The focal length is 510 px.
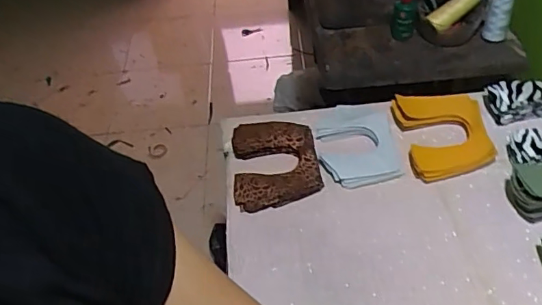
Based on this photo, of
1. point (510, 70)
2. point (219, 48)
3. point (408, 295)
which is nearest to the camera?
point (408, 295)

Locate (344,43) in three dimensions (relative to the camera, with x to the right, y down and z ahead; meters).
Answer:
(0.153, -0.226, 1.048)

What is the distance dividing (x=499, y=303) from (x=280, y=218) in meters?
0.310

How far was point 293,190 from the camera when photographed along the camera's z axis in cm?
75.8

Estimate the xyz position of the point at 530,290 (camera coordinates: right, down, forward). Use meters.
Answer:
(0.327, 0.174, 0.636)

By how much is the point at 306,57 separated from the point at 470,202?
5.587 ft

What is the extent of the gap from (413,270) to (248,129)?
1.143 feet

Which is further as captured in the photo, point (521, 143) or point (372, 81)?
point (372, 81)

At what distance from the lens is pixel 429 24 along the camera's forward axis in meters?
0.986

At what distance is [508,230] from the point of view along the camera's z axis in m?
0.701

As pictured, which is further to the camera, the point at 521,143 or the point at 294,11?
the point at 294,11

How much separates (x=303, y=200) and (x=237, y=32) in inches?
78.82

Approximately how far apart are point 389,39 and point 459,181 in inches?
15.80

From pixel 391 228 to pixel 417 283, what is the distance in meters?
0.093

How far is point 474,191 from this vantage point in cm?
75.2

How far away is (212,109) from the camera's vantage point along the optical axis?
84.49 inches

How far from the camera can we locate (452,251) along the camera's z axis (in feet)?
2.242

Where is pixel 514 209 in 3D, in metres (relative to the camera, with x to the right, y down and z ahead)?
(0.345, 0.081, 0.715)

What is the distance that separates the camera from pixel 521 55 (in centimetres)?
99.7

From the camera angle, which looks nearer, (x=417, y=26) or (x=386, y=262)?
(x=386, y=262)

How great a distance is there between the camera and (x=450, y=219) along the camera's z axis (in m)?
0.724

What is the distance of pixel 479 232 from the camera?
27.75 inches

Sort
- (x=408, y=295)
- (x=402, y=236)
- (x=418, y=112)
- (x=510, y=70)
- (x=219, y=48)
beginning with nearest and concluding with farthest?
(x=408, y=295), (x=402, y=236), (x=418, y=112), (x=510, y=70), (x=219, y=48)
